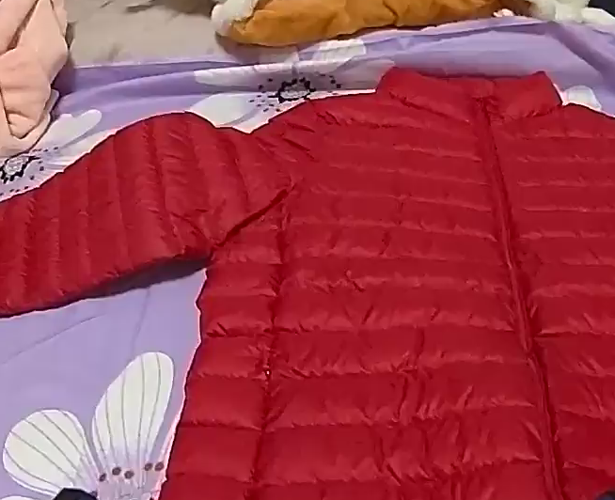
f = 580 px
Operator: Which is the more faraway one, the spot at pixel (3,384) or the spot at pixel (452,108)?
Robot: spot at pixel (452,108)
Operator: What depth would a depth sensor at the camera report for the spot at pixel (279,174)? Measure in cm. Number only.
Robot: 46.5
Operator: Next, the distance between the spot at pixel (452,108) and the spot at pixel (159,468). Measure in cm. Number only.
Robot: 41.6
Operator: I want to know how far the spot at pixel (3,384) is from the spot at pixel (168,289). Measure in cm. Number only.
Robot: 14.7
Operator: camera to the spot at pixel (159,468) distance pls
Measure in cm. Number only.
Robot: 31.8
